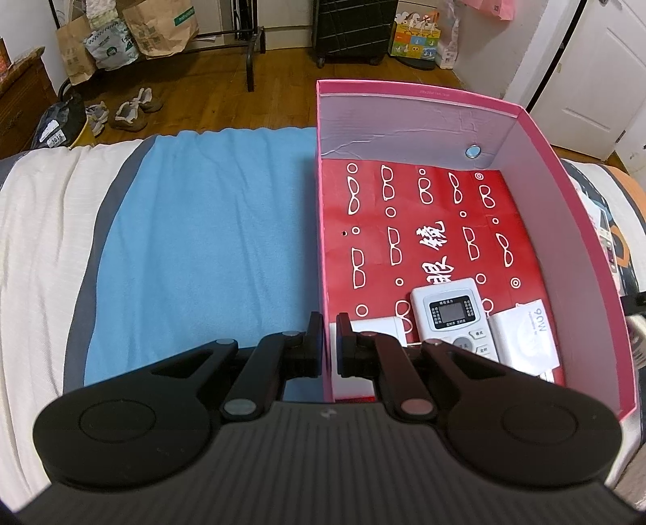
Estimate depth: the spot at (283, 209). Report lengths in mm. Roughly is fine. Just the number.
283
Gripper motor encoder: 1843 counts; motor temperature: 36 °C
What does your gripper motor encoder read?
1843 counts
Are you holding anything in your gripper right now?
One of my fingers is inside the box and the other is outside, with the box's near wall between them, but I can't tell whether I'm gripping it.
Between the flat white packet at (525, 337) and the spot at (562, 86), which is nearer the lens?
flat white packet at (525, 337)
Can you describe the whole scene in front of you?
An open pink box lined with red paper sits on a bed or similar surface covered in blue and white striped fabric, with a white device with a small screen and other white items inside it. Behind it is a wooden floor with shoes, paper bags and a dark wheeled case, and there is a white door at the upper right. My black gripper is at the bottom of the view.
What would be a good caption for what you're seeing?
A black robot gripper reaches the edge of an open pink box holding a white device on red paper printed with glasses.
Please report the distance between the lens and the open pink cardboard box at (565, 226). Report lengths in mm. Roughly is fine. Just the number.
192
